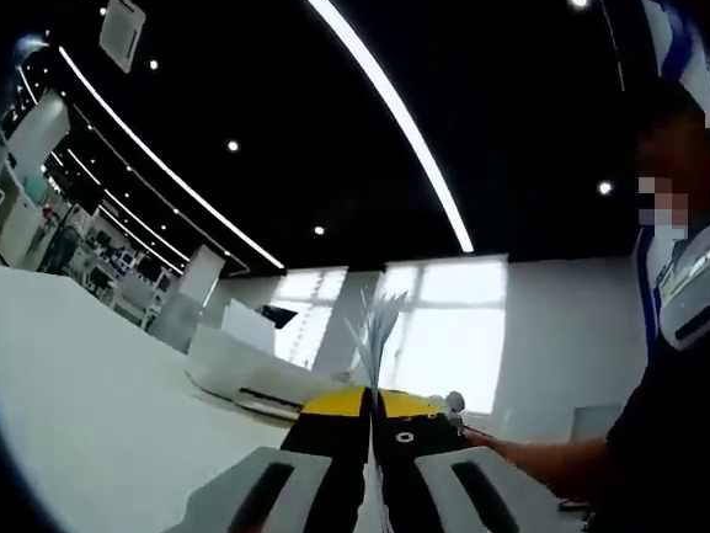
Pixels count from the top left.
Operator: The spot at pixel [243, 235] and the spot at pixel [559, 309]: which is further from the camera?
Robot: The spot at pixel [243, 235], by depth.
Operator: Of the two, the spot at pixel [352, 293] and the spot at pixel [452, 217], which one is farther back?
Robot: The more distant is the spot at pixel [352, 293].
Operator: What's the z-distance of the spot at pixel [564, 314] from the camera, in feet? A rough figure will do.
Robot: Somewhere near 6 ft.
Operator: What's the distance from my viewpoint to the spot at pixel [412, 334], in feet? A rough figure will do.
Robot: Close to 9 ft.
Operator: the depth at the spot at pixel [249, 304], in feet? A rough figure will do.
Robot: Depth: 17 ft.
